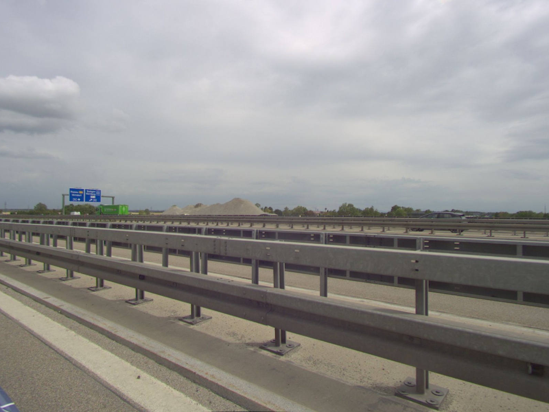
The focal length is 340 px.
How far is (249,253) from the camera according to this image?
12.2 metres

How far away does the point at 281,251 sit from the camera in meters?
12.7

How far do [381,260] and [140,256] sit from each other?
7813 millimetres

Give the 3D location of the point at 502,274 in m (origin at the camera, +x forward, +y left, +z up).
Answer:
(8.22, -5.20, -1.53)

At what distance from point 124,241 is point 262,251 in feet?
28.7

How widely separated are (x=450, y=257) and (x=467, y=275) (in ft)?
22.3

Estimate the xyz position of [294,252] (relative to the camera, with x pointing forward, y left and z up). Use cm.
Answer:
(1270, -70, -166)

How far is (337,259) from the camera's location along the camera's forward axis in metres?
10.8

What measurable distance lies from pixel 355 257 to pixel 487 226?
33.8 ft

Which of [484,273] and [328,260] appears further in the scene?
[328,260]

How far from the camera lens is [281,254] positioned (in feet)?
38.7

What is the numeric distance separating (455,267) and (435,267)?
460 millimetres

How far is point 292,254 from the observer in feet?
39.3

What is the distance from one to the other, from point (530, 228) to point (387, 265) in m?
11.4

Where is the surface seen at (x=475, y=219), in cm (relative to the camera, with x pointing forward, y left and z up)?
(2036, -1139, -75)

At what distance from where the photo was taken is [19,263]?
28.9 ft

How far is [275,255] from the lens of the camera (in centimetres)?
1150

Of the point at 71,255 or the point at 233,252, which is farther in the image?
the point at 233,252

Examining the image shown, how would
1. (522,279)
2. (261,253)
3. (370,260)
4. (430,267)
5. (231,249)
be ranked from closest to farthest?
1. (522,279)
2. (430,267)
3. (370,260)
4. (261,253)
5. (231,249)

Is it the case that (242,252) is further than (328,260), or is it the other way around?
(242,252)

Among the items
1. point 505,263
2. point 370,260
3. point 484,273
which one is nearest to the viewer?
point 505,263

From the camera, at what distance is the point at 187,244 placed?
15897 mm

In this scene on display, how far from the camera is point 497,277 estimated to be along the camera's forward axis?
25.9 feet
